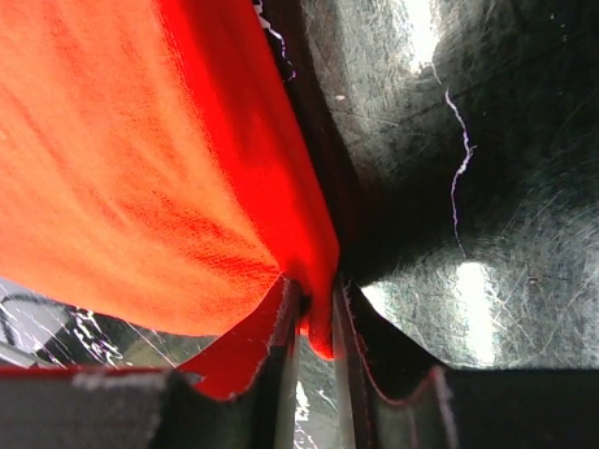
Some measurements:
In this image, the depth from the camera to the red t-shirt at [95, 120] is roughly fourteen centimetres.
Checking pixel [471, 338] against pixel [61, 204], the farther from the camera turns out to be pixel [61, 204].
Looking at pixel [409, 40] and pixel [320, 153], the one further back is pixel [320, 153].
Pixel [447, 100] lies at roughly ten centimetres from the camera.
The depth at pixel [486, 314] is thirteen centimetres.
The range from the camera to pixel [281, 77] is eleven centimetres.
